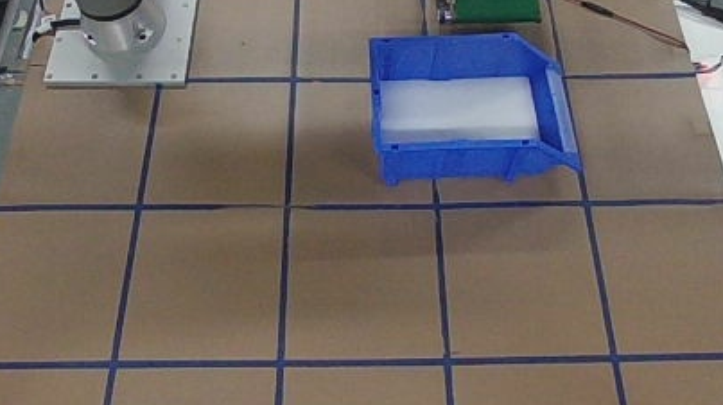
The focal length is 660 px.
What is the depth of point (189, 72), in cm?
118.6
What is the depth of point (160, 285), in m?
1.003
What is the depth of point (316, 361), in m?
0.948
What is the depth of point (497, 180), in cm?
108.0
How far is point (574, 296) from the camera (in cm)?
98.6
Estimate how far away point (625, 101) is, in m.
1.152
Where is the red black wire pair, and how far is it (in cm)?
(592, 8), 125.6 cm
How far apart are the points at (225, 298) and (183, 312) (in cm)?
6.3
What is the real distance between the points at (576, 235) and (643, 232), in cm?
10.3
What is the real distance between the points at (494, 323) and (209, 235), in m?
0.454
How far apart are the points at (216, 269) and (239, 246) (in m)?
0.049
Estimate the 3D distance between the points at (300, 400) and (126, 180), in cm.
44.9
